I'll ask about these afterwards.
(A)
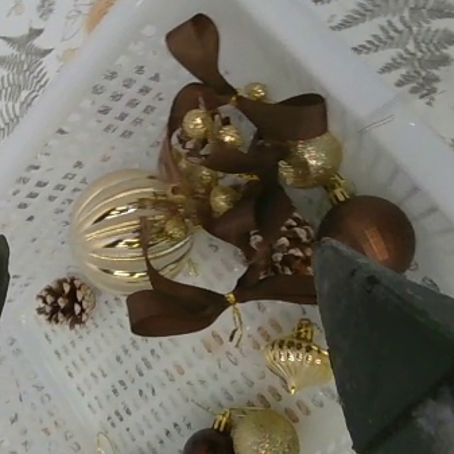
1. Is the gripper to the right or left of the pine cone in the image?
right
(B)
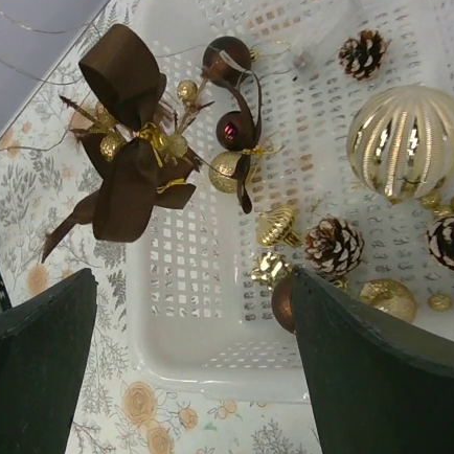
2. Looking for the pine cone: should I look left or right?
right
